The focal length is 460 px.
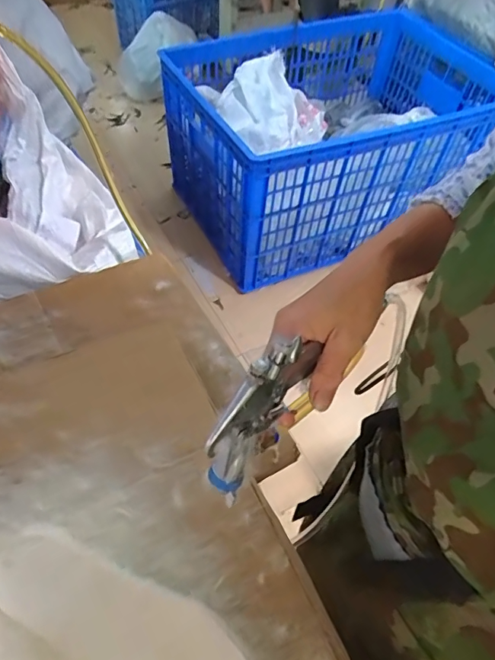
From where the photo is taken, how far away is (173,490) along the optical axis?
43.7 cm

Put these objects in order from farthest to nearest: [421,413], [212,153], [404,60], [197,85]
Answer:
[404,60]
[197,85]
[212,153]
[421,413]

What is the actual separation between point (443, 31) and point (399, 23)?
0.272 metres

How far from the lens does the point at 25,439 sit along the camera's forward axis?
17.86 inches

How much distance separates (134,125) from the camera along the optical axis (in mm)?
2233

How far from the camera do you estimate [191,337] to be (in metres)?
0.581

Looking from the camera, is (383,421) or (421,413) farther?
(383,421)

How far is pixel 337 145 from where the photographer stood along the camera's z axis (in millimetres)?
1342

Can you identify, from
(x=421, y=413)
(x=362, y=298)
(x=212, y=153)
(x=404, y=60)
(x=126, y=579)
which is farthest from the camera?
(x=404, y=60)

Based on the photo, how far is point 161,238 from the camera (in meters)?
1.754

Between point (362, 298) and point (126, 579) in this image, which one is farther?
point (126, 579)

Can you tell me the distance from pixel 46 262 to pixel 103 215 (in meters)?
0.167

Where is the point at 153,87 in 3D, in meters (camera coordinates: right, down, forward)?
(-0.466, -1.182, 2.340)

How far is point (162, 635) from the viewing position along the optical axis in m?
0.359

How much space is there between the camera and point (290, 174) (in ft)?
4.336

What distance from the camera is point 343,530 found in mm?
510

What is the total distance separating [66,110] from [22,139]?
1.466 ft

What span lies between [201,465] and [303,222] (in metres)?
1.174

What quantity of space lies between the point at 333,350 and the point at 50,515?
11.65 inches

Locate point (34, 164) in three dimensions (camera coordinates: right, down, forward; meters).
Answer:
(-0.363, -0.280, 0.789)

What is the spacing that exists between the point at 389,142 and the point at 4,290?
1.172 metres

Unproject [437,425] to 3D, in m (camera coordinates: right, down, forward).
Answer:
(0.119, 0.061, 0.293)

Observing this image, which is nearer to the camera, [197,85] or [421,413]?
[421,413]
